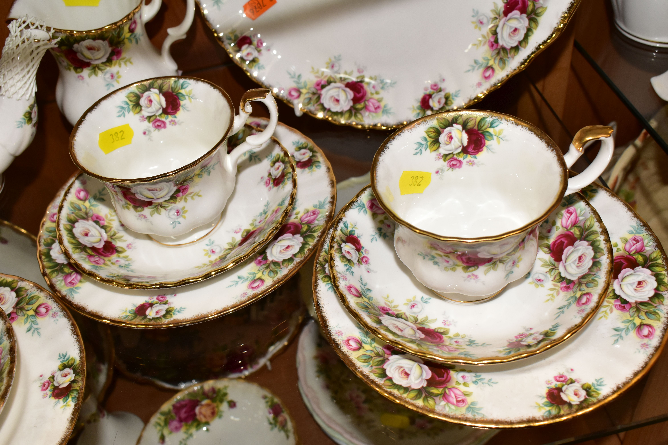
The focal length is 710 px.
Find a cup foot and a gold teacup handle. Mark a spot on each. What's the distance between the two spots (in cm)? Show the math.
Cup foot: at (189, 235), depth ~ 43.0 cm
Gold teacup handle: at (596, 162), depth ~ 33.8 cm
Difference across the image ~ 21.4 cm
Depth difference = 43.0 - 33.8 = 9.2 cm
Total distance = sqrt(difference across the image**2 + depth difference**2) = sqrt(21.4**2 + 9.2**2) = 23.3 cm
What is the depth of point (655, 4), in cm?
40.1
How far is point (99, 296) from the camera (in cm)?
39.8
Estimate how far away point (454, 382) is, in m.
0.345
